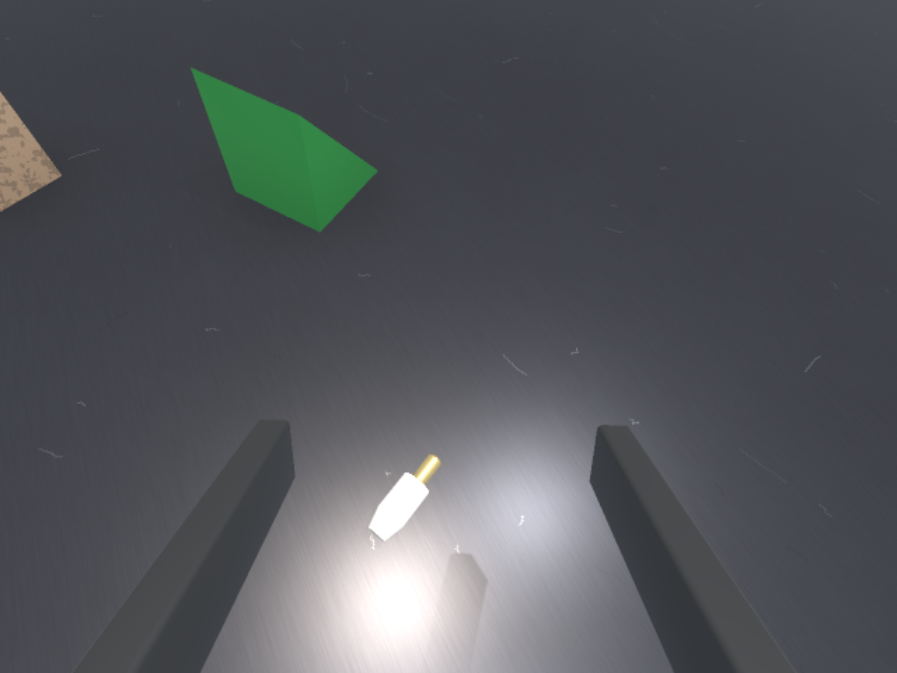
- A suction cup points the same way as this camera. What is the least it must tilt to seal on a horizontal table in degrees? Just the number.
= 32
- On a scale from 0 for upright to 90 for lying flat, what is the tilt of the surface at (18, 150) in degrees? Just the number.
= 0
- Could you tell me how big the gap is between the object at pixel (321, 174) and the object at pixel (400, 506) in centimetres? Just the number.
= 11.7
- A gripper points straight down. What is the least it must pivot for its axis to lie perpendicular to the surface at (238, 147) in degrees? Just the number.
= 90
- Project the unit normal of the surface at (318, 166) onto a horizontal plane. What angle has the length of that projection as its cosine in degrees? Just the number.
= 0
